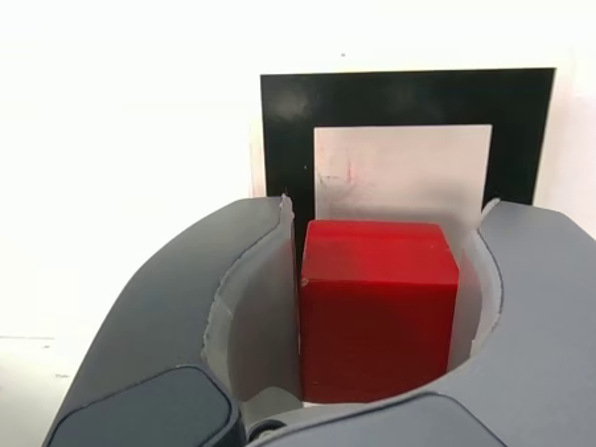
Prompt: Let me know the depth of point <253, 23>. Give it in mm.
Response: Approximately 173mm

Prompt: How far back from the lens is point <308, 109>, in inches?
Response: Approximately 7.2in

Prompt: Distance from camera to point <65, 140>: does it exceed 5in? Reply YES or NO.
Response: YES

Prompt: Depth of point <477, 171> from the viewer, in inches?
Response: Approximately 7.3in

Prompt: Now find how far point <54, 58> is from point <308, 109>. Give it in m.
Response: Approximately 0.090m

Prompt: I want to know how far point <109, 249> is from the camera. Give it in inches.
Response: Approximately 8.1in

